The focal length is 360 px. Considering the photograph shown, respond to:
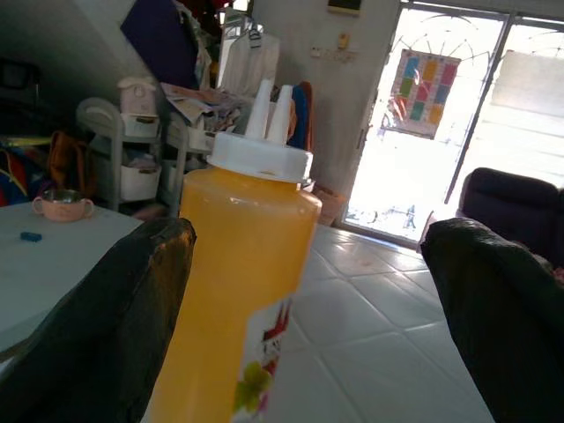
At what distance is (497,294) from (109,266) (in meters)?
0.074

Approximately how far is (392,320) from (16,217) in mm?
1015

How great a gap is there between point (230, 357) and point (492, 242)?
131mm

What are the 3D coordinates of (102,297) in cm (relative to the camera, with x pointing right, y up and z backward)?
(-3.0, -1.5, -6.0)

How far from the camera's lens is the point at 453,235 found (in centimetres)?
8.7

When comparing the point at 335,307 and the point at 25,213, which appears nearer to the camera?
the point at 335,307

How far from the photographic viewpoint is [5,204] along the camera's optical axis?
42.36 inches

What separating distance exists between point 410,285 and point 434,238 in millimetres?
430

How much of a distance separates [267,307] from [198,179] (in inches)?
2.62

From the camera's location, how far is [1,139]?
46.43 inches

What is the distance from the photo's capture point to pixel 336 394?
262 millimetres

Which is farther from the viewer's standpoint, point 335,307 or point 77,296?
point 335,307

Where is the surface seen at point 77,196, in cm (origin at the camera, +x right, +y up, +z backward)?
(-59.6, 3.2, -103.8)

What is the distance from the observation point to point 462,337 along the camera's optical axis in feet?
0.269

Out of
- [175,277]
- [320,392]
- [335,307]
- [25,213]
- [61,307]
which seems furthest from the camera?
[25,213]

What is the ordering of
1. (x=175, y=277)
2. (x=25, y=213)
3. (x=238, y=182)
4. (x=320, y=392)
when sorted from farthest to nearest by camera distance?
(x=25, y=213) > (x=320, y=392) > (x=238, y=182) > (x=175, y=277)

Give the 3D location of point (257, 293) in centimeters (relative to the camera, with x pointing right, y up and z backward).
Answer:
(-1.1, -3.9, -16.0)

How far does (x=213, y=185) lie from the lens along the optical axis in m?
0.148

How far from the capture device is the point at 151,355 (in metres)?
0.069

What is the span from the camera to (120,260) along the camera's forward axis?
0.223 feet

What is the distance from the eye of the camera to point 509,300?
0.210 ft

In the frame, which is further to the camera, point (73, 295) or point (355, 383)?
point (355, 383)

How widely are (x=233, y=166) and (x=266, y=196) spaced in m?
0.019
